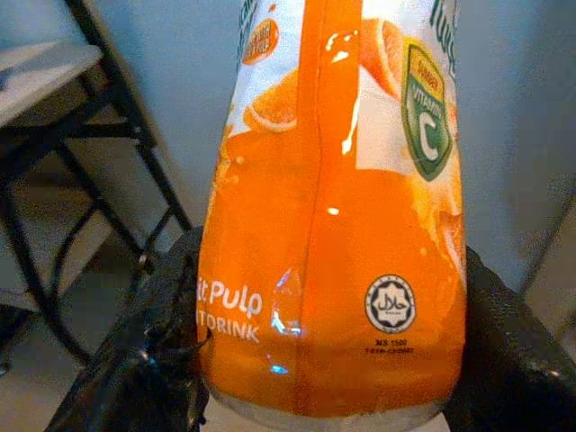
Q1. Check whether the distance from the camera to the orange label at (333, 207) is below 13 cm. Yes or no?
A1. Yes.

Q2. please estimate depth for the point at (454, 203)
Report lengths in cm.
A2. 6.5 cm.

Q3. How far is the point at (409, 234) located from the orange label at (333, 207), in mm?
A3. 13 mm.

